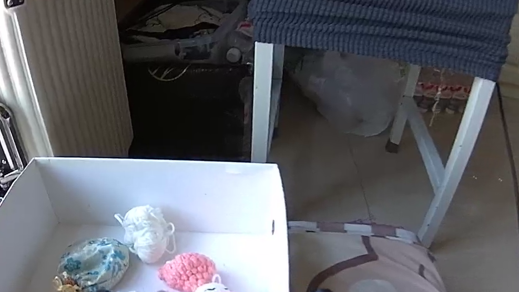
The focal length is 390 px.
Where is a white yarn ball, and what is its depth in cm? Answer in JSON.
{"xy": [149, 233], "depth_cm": 45.8}
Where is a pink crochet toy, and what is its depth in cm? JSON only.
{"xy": [188, 270], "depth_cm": 41.6}
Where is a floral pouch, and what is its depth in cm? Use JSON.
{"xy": [93, 265], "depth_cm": 44.8}
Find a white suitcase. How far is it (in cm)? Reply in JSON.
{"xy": [20, 65], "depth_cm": 42.0}
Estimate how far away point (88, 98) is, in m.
0.595
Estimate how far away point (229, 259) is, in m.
0.481
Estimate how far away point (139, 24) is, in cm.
89.9
